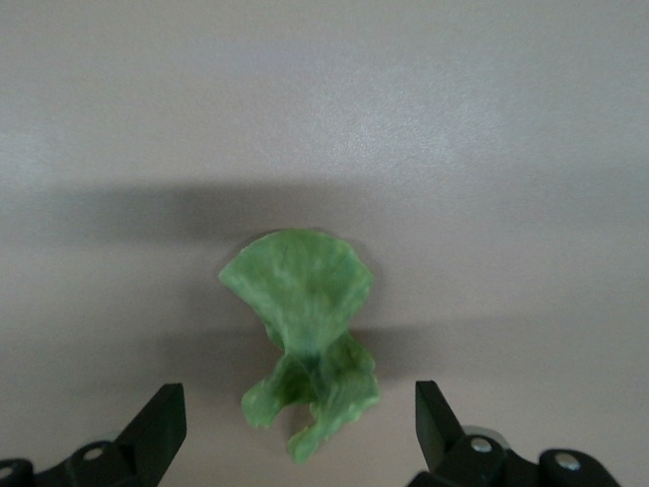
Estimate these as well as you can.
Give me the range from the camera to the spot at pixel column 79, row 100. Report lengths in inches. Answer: 7.6 inches
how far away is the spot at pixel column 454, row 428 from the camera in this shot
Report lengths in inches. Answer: 4.5 inches
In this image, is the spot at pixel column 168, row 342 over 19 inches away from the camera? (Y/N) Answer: N
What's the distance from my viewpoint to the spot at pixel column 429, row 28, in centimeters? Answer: 19.0 centimeters
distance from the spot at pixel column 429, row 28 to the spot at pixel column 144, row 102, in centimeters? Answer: 14.5 centimeters
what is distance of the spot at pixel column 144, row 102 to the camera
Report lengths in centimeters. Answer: 19.4 centimeters
